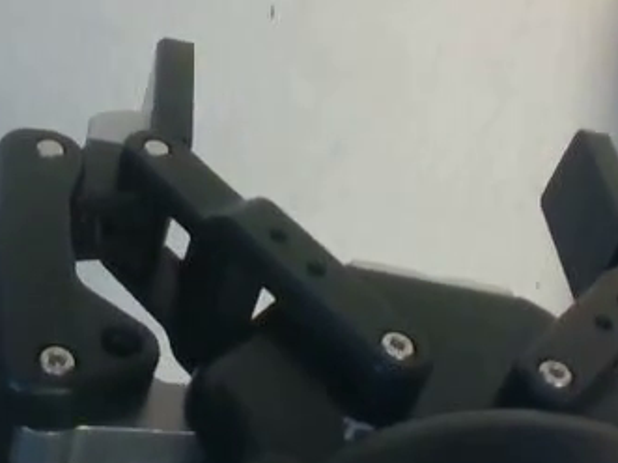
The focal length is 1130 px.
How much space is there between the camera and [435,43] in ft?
1.418

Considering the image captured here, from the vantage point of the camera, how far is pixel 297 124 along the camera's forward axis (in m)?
0.448

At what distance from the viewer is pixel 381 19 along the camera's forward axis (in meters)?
0.424

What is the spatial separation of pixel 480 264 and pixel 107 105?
179 mm

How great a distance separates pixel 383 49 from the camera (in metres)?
0.431

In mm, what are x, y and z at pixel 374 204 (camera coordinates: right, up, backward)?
(27, 11, -476)

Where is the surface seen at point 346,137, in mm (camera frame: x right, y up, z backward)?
(15, 37, -454)

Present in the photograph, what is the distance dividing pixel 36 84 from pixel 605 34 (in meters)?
0.214

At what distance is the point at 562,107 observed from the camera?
1.496 feet

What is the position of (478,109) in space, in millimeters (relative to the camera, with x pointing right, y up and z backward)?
(66, 48, -453)

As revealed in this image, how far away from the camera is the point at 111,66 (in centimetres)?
42.3

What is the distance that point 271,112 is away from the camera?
1.453 feet

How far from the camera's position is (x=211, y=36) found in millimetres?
420

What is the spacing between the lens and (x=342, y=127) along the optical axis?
0.451 metres

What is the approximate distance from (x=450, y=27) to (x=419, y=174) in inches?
2.63
